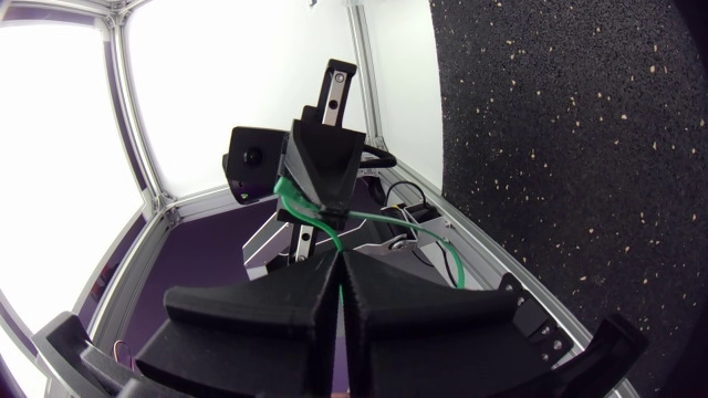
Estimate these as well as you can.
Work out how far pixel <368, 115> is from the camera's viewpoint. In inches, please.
29.7
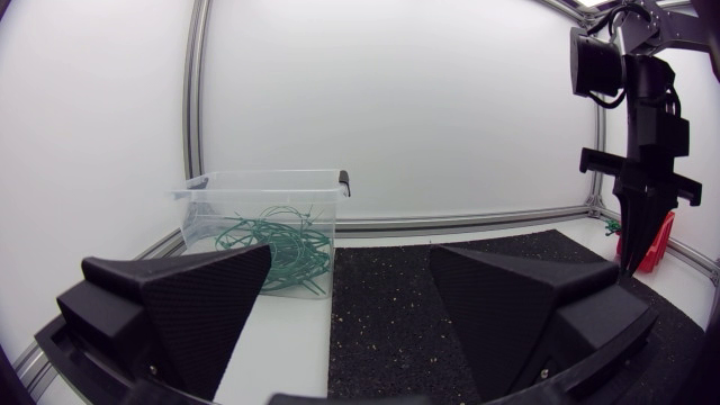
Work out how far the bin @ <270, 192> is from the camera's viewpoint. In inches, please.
12.0
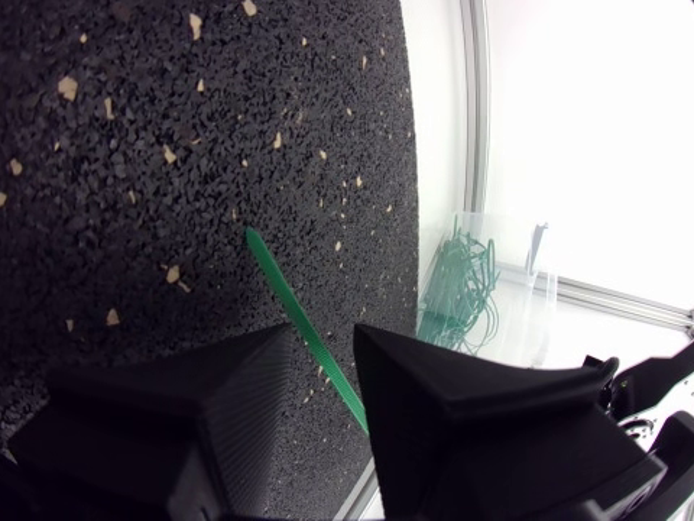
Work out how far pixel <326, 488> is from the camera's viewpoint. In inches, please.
10.5
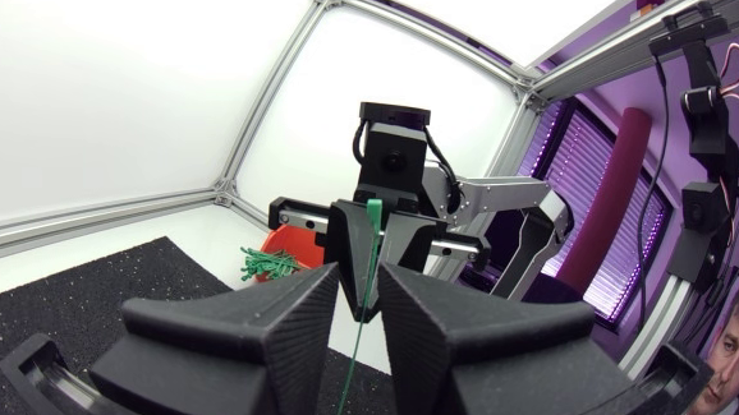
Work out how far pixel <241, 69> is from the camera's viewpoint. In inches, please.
25.4
